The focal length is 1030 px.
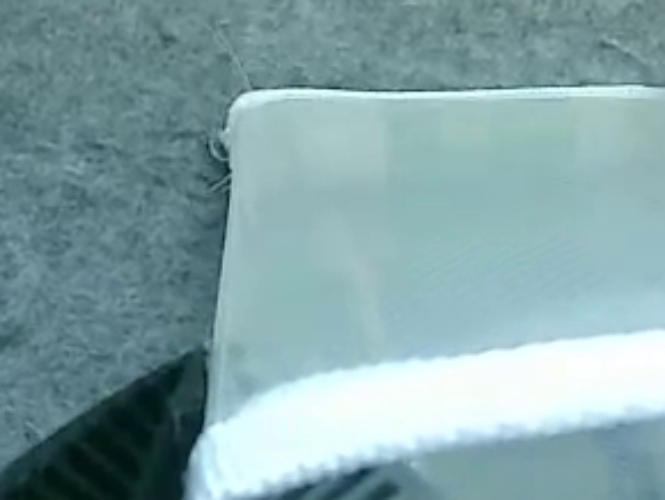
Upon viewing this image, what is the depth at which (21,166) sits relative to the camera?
0.946ft

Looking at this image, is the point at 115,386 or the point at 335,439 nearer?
the point at 335,439

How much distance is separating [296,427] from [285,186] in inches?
6.83

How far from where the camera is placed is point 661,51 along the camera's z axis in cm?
30.0

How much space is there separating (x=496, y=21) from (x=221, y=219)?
0.096 metres

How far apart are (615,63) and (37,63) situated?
163 mm

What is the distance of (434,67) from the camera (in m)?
0.295

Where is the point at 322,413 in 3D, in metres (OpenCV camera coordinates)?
(-0.001, 0.017, 0.111)

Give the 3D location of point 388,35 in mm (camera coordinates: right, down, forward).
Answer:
(16, -61, 295)

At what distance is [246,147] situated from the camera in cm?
28.5

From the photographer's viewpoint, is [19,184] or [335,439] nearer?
[335,439]

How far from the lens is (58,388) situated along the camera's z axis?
0.288 m

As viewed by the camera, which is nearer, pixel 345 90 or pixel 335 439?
pixel 335 439

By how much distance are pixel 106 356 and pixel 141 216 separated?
0.041 m

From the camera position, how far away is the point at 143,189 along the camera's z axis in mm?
290

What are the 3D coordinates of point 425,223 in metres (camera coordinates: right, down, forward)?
(0.025, -0.007, 0.281)

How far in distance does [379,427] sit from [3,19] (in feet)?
0.733

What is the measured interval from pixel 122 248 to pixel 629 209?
5.45 inches

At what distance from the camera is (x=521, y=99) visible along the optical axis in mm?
292

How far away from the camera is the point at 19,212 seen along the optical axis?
28.8 cm

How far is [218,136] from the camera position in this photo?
29.2 centimetres
